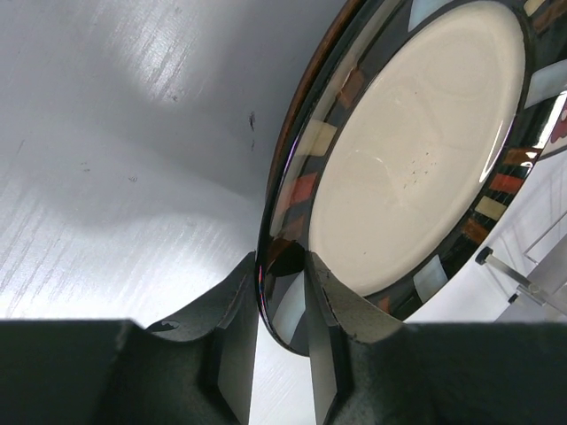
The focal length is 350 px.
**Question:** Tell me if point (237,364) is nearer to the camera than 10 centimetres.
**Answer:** yes

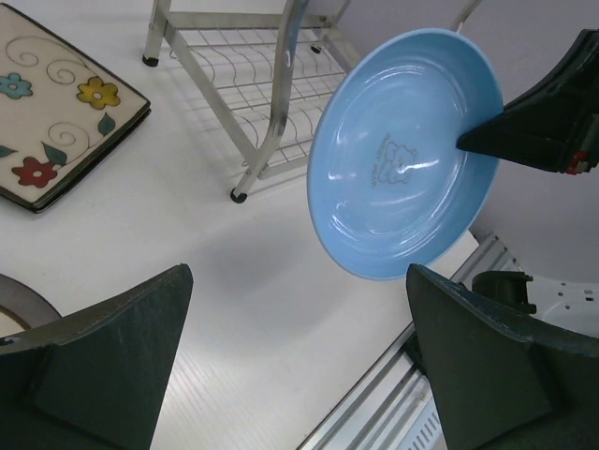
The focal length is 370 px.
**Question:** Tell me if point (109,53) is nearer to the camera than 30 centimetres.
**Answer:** no

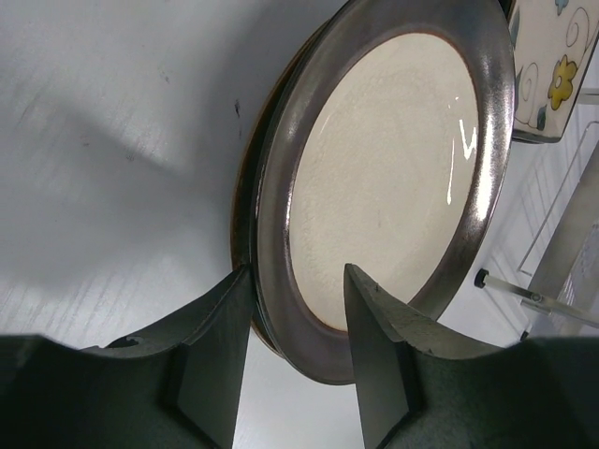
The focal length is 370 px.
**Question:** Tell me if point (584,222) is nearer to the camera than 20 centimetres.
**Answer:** no

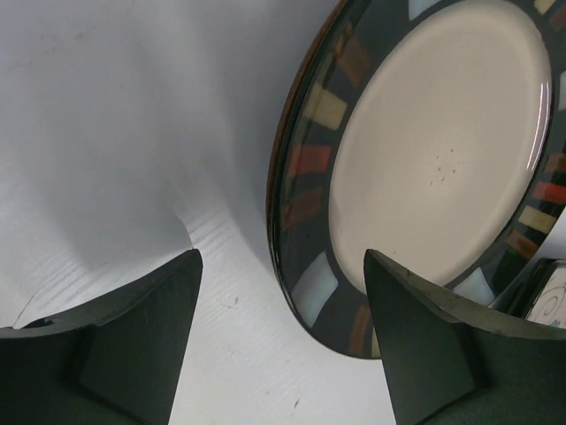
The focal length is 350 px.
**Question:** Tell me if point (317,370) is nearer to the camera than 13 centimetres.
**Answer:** no

